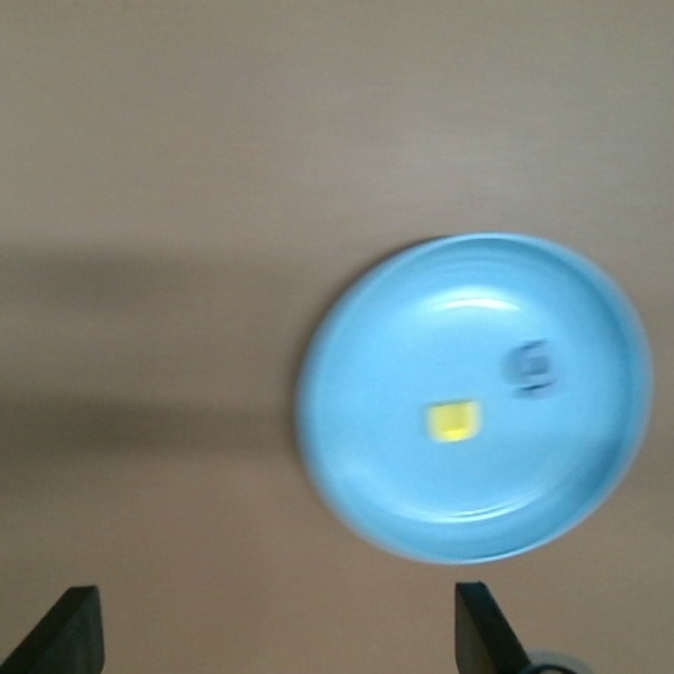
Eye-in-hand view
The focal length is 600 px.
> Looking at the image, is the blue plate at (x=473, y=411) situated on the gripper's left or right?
right
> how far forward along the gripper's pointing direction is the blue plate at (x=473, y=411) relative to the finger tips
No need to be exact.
0.19 m
